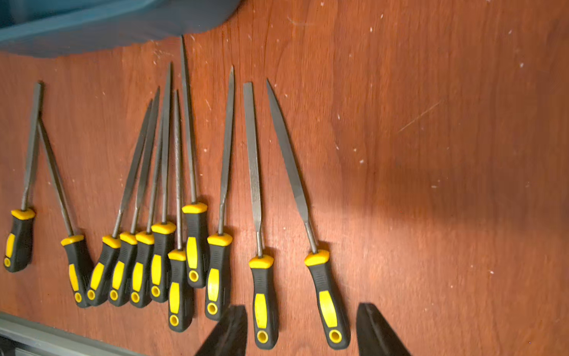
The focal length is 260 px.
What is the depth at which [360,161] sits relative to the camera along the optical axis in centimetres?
16.4

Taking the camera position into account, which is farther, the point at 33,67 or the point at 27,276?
the point at 27,276

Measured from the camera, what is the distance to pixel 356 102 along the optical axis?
0.525 ft

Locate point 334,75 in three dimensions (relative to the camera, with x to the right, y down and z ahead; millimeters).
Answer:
(33, -61, 162)

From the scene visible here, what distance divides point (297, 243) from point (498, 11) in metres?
0.176

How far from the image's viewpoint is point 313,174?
0.576ft

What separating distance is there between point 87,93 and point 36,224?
0.142 metres

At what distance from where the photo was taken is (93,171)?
24.4 cm

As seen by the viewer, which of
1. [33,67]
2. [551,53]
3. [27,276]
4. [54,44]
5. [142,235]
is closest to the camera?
[551,53]

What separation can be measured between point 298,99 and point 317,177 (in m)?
0.050

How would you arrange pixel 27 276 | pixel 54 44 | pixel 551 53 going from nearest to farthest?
pixel 551 53
pixel 54 44
pixel 27 276

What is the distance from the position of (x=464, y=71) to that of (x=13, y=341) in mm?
497

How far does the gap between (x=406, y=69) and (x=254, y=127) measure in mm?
104

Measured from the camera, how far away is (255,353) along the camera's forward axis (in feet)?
0.696

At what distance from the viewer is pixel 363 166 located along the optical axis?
0.164 meters

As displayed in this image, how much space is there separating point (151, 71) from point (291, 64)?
0.370 feet

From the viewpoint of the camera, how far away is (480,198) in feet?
0.472

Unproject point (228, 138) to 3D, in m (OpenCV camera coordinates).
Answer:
(-0.040, -0.027, 0.191)

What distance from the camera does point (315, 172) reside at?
0.175 metres

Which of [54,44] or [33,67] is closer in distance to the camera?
[54,44]

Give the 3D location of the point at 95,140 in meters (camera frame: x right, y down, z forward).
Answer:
(-0.162, -0.030, 0.238)

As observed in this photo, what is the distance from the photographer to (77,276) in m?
0.248

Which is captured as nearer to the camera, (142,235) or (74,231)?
(142,235)
